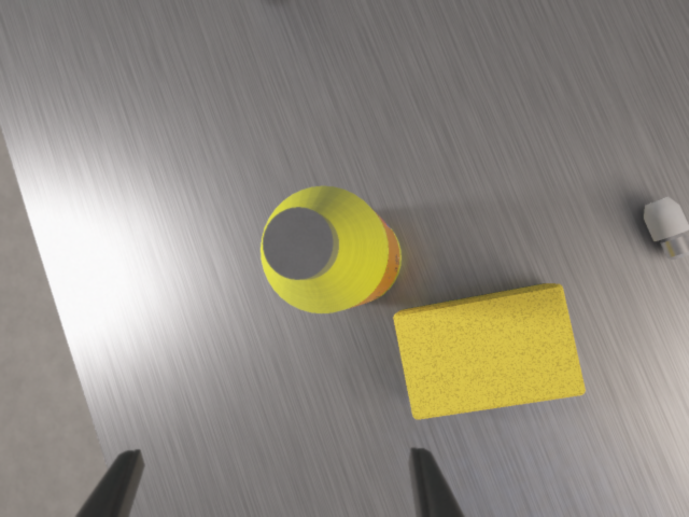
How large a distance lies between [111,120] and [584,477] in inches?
16.17

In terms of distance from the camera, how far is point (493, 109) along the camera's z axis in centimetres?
35.4

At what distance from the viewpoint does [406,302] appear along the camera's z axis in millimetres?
359

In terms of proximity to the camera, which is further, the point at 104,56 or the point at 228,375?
the point at 104,56

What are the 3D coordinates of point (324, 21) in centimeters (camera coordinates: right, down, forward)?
(-1.4, -16.7, 37.7)

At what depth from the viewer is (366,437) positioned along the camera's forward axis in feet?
1.183

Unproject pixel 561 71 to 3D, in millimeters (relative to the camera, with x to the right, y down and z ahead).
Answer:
(140, -121, 347)

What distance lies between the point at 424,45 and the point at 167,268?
0.240 metres

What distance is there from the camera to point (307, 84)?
0.377 metres

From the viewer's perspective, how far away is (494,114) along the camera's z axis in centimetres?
35.4

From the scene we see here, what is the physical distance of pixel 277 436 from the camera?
37.1 centimetres

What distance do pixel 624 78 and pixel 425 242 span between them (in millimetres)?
163

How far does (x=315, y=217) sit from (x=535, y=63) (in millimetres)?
220

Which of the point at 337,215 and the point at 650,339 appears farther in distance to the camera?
the point at 650,339

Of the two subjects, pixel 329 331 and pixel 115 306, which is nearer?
pixel 329 331

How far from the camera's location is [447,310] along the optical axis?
12.44 inches

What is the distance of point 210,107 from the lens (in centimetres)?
39.0

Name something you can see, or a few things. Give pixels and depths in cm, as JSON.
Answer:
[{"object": "bottle", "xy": [321, 250], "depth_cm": 21.8}, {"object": "sponge", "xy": [489, 351], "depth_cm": 31.1}, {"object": "plug", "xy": [668, 226], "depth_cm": 31.5}]
